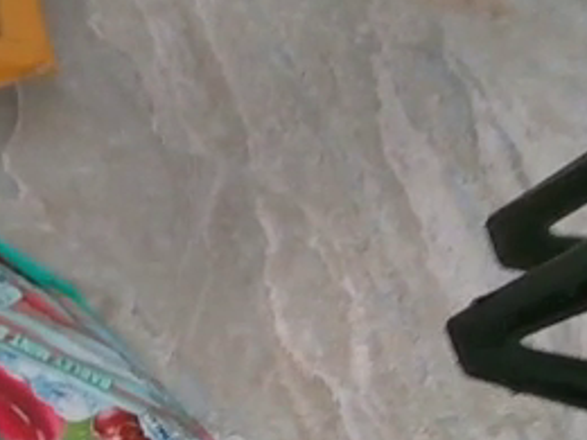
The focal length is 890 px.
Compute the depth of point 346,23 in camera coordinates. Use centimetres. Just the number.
42.9

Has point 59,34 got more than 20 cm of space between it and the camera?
Yep

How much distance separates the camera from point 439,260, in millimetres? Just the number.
385

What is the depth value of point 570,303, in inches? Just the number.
7.1

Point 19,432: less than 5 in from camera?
Nope

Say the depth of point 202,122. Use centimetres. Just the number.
40.0

